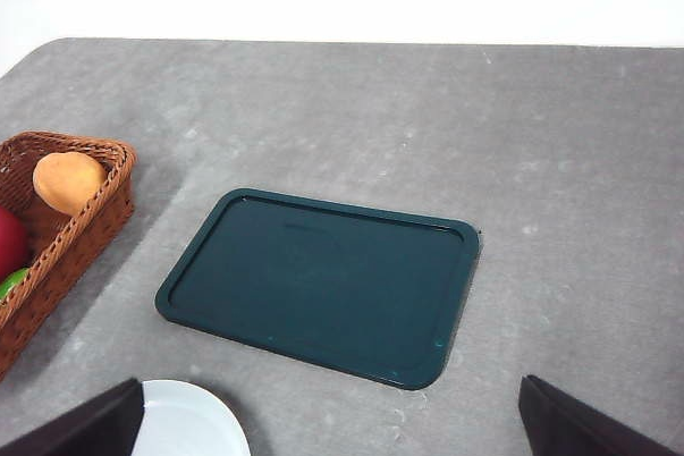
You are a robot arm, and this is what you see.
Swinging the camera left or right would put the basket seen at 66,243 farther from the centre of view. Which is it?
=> right
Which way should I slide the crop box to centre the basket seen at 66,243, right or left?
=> left
